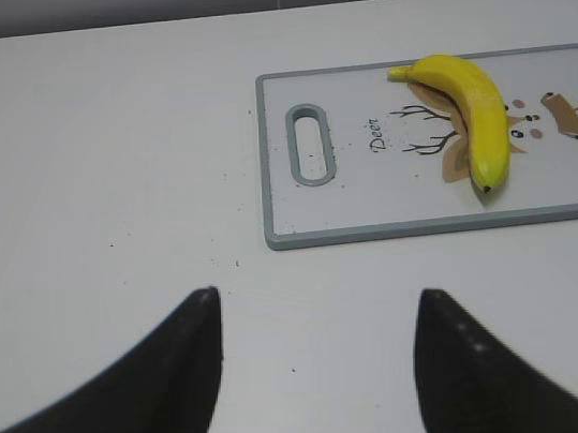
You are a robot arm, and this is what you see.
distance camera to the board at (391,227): 42 centimeters.
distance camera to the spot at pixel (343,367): 36 centimeters.
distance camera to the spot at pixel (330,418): 34 centimeters.
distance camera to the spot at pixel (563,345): 36 centimeters.
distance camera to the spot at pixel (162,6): 65 centimeters.
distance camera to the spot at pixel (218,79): 56 centimeters.
